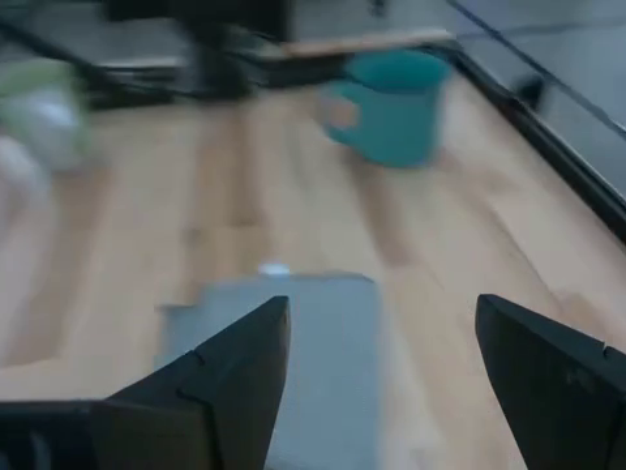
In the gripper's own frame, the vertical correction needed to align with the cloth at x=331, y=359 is 12.8 cm down.
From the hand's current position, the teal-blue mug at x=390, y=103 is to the right.
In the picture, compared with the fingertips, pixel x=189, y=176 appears higher.
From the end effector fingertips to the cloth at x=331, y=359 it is 20.0 cm.
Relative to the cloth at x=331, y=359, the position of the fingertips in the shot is higher.
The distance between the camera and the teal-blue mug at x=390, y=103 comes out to 42.5 cm.
